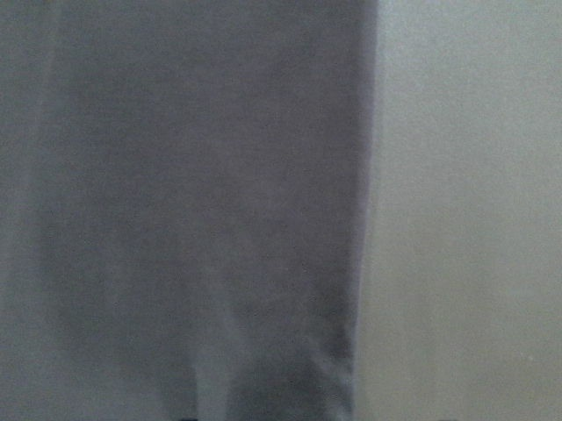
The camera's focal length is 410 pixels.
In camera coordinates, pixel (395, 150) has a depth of six inches.
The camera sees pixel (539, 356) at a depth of six inches.
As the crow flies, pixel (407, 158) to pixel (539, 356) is three inches.
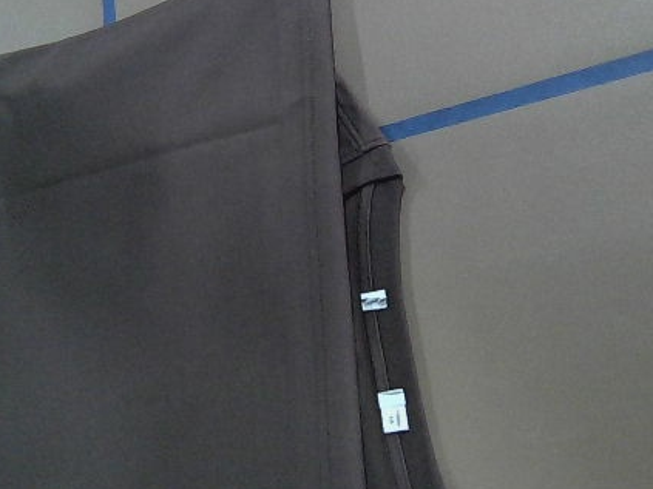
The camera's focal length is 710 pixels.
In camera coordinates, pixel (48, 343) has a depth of seventeen inches.
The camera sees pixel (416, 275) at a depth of fourteen inches.
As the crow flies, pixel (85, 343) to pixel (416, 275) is eight inches.
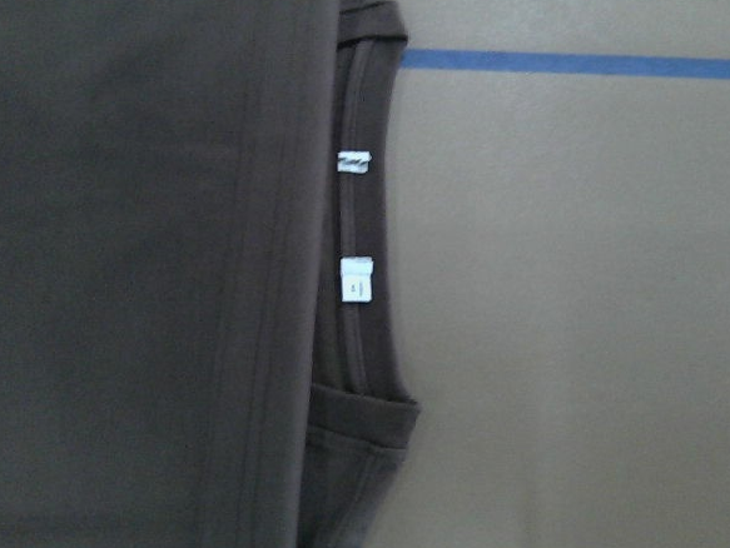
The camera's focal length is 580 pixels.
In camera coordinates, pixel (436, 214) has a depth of ten inches.
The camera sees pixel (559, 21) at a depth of eleven inches.
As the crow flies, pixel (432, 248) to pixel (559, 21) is five inches.
